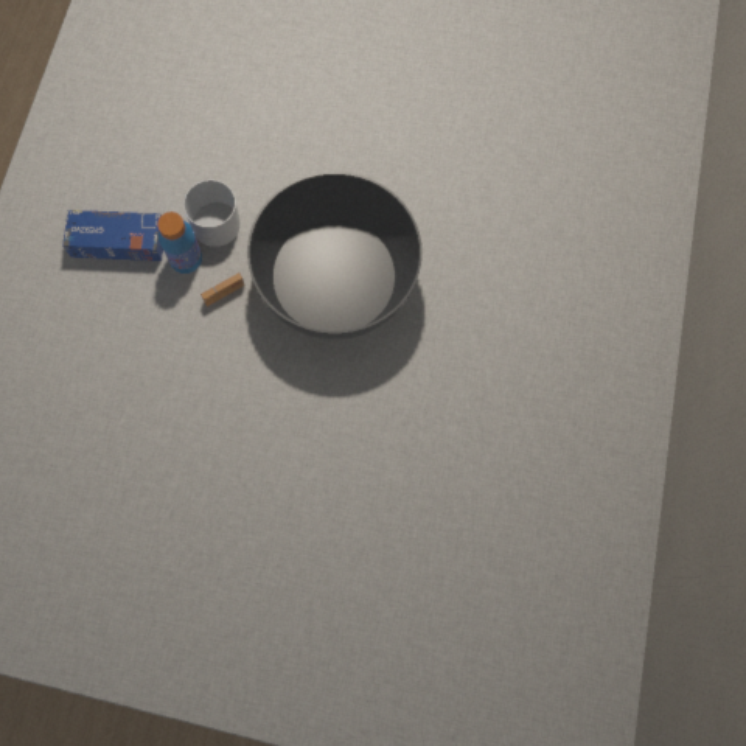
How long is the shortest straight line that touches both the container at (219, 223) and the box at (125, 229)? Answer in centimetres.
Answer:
3 cm
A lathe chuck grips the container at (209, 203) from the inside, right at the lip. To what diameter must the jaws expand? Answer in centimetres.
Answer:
6 cm
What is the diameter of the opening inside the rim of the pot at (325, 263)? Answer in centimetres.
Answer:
20 cm
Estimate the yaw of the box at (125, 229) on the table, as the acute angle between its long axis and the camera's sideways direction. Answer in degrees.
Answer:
2 deg
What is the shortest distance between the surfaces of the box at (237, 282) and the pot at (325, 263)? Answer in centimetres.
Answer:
2 cm
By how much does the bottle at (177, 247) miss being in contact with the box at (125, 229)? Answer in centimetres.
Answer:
1 cm
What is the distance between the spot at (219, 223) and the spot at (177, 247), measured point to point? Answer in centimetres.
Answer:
11 cm
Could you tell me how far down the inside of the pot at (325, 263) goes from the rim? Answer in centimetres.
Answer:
8 cm
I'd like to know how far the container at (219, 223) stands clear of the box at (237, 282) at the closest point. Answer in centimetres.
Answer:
5 cm
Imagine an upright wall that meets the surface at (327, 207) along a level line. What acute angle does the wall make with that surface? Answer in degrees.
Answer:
25 deg
